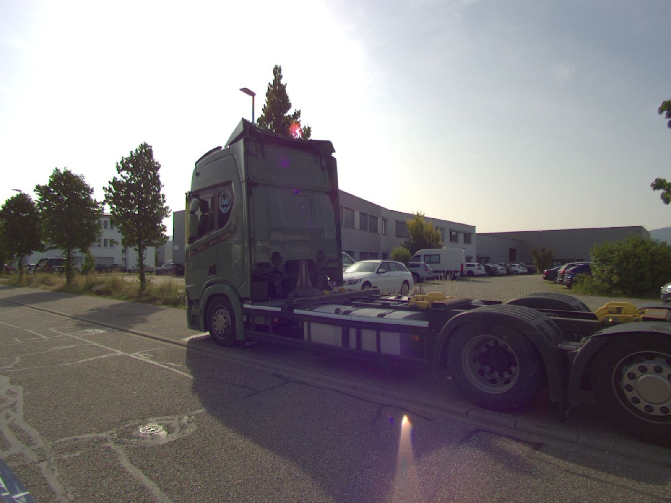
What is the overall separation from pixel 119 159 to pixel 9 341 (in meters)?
9.62

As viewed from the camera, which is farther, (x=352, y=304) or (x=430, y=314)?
(x=352, y=304)

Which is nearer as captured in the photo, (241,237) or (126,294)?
(241,237)

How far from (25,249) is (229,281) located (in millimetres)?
25333

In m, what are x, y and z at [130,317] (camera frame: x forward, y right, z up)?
(11.20, -5.60, -1.75)

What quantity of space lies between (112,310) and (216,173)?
7.91 m

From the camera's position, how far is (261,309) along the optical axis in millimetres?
6580

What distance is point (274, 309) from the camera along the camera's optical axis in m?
6.51

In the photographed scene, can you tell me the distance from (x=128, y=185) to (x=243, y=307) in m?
11.0

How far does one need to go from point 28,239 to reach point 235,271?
1000 inches

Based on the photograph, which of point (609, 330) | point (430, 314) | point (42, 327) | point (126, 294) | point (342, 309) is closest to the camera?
point (609, 330)

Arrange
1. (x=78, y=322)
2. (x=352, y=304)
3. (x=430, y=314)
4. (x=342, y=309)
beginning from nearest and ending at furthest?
1. (x=430, y=314)
2. (x=342, y=309)
3. (x=352, y=304)
4. (x=78, y=322)

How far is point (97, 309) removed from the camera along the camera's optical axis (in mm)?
12827

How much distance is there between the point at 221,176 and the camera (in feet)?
23.7

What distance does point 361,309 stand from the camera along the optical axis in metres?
5.89

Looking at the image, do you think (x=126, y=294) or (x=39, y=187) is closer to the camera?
(x=126, y=294)

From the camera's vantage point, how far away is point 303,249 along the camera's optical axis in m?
7.85

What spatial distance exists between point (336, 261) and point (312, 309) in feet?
8.04

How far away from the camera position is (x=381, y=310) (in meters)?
5.74

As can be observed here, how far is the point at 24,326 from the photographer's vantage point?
384 inches

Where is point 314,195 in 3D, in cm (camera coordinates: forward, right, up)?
(823, -43, 108)

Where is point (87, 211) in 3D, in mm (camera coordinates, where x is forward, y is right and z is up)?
(20867, -12715, 2007)

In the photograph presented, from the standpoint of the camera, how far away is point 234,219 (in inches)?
273
